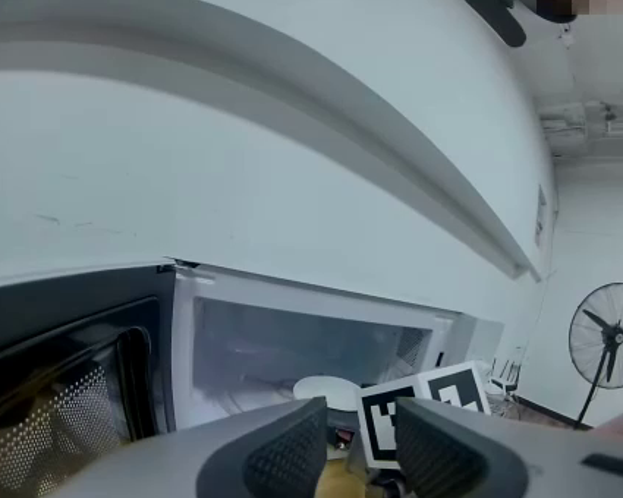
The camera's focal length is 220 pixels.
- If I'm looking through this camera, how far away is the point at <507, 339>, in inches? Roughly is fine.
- Looks like 60 inches.
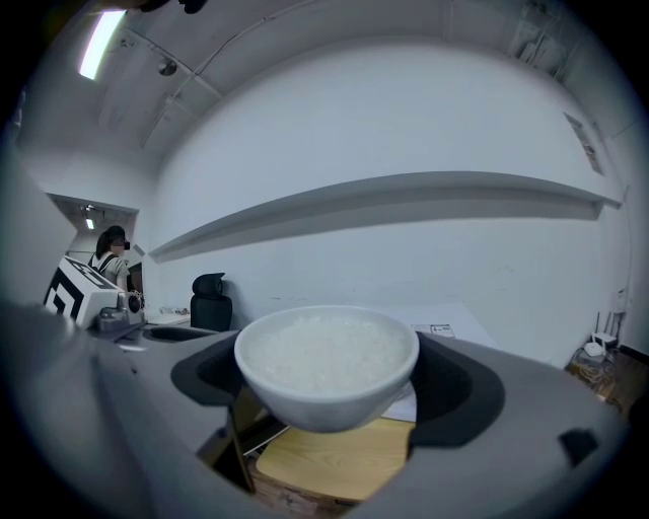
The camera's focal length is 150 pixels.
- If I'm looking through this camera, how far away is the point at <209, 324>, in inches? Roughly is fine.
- Looks like 34 inches.
